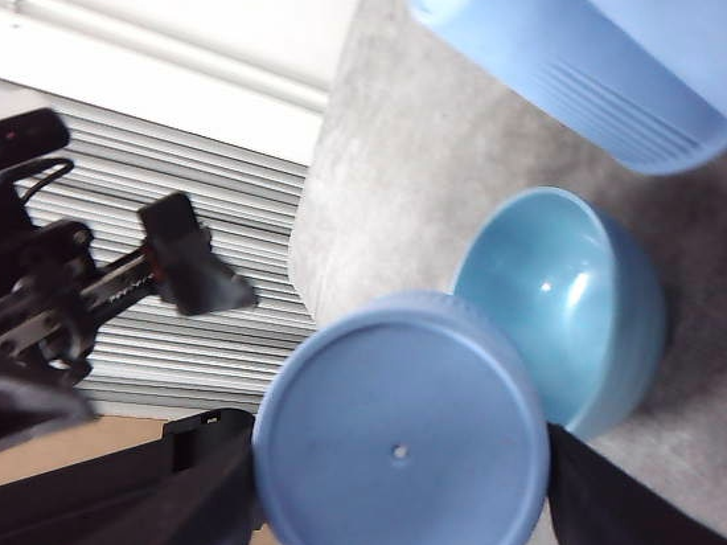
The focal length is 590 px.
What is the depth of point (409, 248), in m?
0.50
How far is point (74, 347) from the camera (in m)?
0.27
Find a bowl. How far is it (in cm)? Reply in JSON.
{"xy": [555, 273], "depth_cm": 30.5}
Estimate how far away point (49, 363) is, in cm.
26.7
